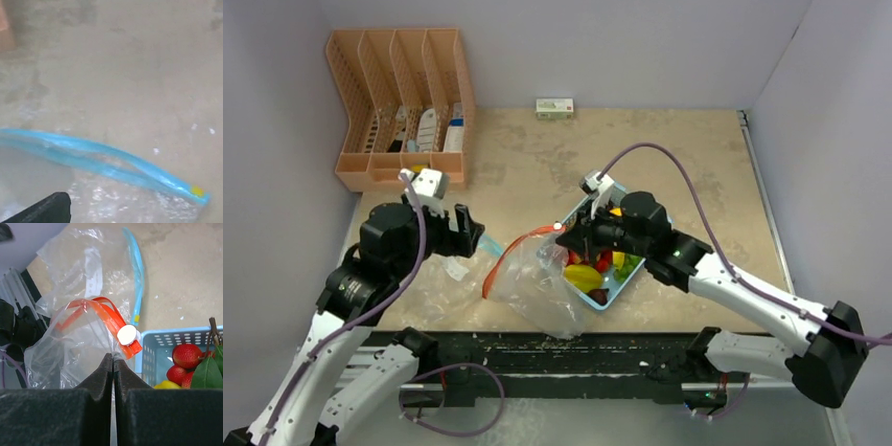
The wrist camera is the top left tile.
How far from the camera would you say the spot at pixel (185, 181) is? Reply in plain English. In camera coordinates, the spot at pixel (185, 181) has a depth of 410 millimetres.
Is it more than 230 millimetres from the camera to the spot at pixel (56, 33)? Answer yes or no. Yes
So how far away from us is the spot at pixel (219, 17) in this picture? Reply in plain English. Seen from the camera, the spot at pixel (219, 17) lies at a depth of 488 millimetres.
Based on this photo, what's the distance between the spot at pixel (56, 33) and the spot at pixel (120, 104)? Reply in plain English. Measured point to point, the spot at pixel (56, 33) and the spot at pixel (120, 104) are 119 millimetres apart.
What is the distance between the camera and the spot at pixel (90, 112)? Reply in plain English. From the lens, the spot at pixel (90, 112) is about 440 millimetres away.
